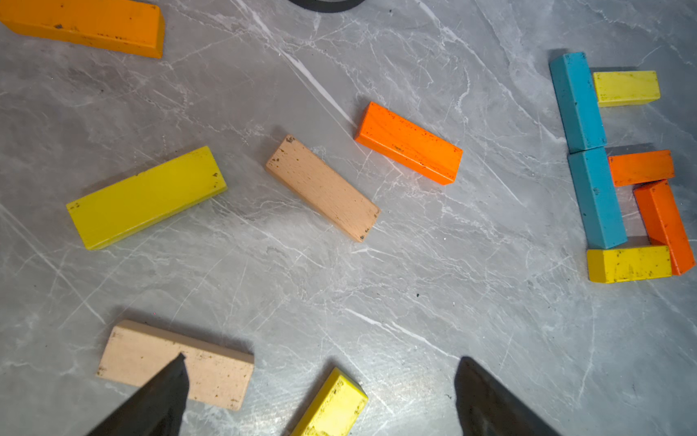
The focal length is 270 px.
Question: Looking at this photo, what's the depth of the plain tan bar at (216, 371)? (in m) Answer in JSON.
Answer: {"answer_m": 0.17}

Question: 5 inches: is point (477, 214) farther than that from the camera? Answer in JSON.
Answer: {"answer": true}

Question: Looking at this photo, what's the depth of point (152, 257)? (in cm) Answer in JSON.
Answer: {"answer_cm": 17}

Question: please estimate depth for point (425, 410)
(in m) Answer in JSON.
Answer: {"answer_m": 0.23}

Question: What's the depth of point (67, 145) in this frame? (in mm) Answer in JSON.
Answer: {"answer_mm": 164}

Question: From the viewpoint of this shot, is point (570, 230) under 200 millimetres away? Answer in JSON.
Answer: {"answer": false}

